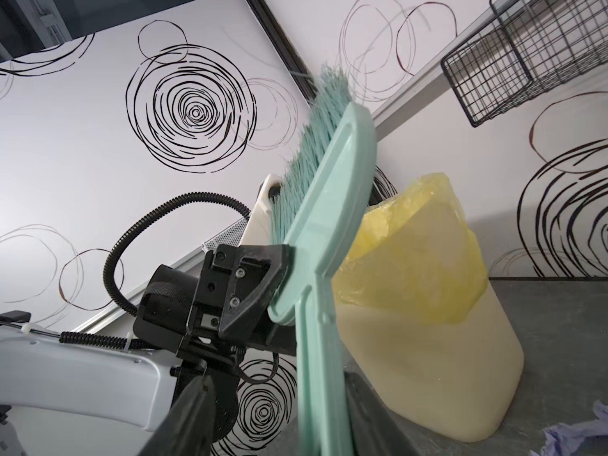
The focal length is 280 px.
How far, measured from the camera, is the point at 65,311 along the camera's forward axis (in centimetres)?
49.5

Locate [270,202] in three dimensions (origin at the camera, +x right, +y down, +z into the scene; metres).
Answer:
(-0.031, -0.022, 0.245)

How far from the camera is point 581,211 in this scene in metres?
0.505

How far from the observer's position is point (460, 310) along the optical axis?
340 millimetres

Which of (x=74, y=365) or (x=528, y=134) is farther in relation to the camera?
(x=528, y=134)

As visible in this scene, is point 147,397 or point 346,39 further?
point 346,39

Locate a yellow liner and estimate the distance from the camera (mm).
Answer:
(410, 240), 329 mm

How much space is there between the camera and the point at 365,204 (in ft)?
0.310

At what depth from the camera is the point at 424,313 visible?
1.065 feet

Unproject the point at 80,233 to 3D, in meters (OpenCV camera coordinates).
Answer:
(-0.466, 0.011, 0.526)

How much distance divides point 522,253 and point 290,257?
0.635m

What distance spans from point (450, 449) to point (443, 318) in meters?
0.176

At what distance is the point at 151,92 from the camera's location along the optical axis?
631 mm

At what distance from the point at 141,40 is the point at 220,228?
1.561ft

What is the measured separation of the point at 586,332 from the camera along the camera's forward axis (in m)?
0.421

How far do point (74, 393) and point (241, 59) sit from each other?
2.526 ft

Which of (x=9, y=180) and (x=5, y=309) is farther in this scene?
(x=9, y=180)

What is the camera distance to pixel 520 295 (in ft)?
1.792
